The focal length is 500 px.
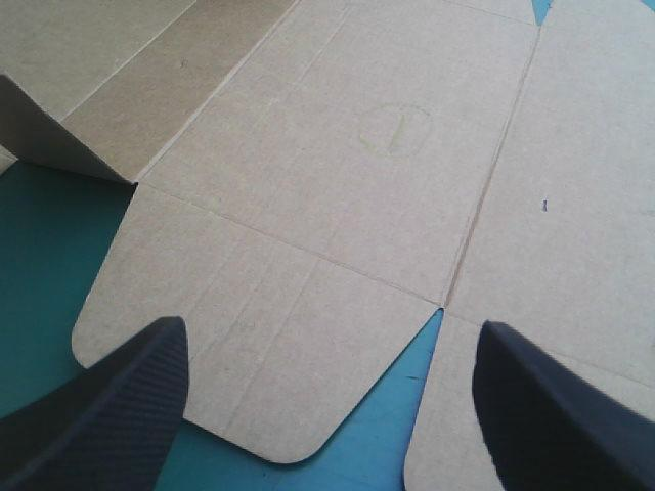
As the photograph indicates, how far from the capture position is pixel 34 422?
0.245 feet

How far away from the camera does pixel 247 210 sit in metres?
0.290

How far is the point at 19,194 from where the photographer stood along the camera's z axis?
0.992 feet

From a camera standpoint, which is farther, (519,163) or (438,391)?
(519,163)

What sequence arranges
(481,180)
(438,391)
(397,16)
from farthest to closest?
(397,16) > (481,180) > (438,391)

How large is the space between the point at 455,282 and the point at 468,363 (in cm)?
4.3

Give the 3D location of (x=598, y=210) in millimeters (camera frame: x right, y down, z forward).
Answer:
(152, -6, 285)

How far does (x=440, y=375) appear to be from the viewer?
0.229 m

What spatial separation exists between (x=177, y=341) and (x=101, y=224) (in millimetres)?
199

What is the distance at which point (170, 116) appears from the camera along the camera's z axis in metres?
0.339

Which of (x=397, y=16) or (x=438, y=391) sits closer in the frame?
(x=438, y=391)

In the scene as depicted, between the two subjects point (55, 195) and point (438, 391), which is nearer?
point (438, 391)

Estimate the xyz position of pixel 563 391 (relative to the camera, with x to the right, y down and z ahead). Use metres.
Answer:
(0.041, 0.029, 0.088)

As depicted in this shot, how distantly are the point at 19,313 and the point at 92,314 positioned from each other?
3.7cm

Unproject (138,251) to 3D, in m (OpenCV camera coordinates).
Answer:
(-0.102, 0.016, 0.275)

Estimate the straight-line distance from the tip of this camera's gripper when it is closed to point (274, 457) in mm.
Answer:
112

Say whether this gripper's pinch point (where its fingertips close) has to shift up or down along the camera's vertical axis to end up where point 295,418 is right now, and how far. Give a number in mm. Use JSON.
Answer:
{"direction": "down", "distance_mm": 53}

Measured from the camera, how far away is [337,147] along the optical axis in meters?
0.319

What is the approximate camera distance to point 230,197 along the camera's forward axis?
29.6 centimetres

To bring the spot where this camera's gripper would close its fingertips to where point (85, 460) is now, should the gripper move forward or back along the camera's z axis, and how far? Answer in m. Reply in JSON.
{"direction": "back", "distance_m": 0.048}

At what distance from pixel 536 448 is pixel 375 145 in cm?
24.5

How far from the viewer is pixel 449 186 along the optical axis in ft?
0.977

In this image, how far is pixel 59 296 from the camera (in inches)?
10.25

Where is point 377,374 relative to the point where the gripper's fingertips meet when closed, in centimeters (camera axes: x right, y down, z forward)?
(2.2, 3.7, 10.8)

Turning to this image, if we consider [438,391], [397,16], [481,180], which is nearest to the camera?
[438,391]

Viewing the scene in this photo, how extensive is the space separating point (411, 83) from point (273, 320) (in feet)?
0.662

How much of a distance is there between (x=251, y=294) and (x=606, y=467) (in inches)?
7.98
